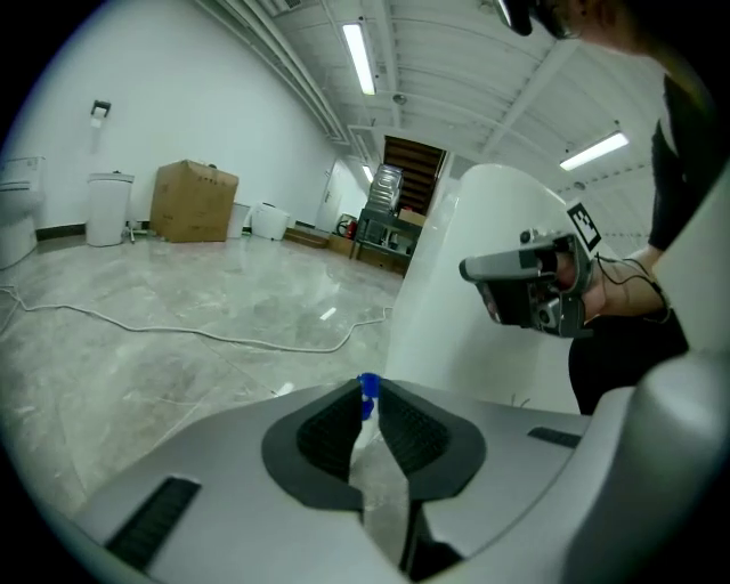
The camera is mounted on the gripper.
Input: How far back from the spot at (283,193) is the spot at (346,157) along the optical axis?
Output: 150 cm
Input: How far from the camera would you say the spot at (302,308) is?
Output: 73 cm
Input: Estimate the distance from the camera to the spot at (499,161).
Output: 242 cm
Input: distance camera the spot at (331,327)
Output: 67 cm
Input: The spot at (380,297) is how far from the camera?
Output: 131 cm
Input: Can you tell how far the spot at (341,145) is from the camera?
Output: 371 cm
